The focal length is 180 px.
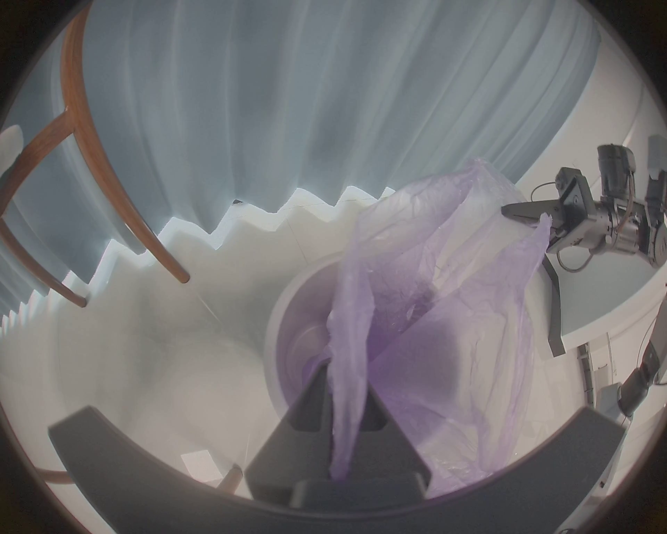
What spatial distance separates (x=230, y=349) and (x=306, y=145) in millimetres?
525

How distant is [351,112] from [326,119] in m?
0.066

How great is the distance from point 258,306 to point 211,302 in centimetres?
10.8

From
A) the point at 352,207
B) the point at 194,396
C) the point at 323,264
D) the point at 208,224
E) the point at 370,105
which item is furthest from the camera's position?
the point at 352,207

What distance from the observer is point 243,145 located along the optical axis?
328mm

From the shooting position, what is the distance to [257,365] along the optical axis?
12.53 inches

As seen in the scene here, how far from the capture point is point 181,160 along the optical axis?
9.43 inches

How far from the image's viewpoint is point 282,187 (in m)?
0.444

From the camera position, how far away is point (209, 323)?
1.077 ft

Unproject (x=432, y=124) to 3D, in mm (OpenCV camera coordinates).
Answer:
(333, -482, 459)

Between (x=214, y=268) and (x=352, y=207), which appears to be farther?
(x=352, y=207)

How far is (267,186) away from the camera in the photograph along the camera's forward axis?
1.349 feet

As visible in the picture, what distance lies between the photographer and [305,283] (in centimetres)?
17.7

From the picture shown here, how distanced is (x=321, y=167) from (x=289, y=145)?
0.449ft

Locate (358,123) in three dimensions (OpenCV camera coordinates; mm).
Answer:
(60, -342, 357)

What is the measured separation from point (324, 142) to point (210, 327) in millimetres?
527

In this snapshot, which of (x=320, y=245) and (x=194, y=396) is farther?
(x=320, y=245)

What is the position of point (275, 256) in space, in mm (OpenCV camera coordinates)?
(-152, -28, 459)

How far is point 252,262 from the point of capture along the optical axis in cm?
43.1

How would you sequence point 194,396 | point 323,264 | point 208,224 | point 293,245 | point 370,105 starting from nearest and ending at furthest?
1. point 323,264
2. point 194,396
3. point 370,105
4. point 208,224
5. point 293,245

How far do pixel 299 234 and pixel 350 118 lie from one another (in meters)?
0.339

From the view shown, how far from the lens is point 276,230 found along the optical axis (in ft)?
1.652

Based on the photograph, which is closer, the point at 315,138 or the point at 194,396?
the point at 194,396
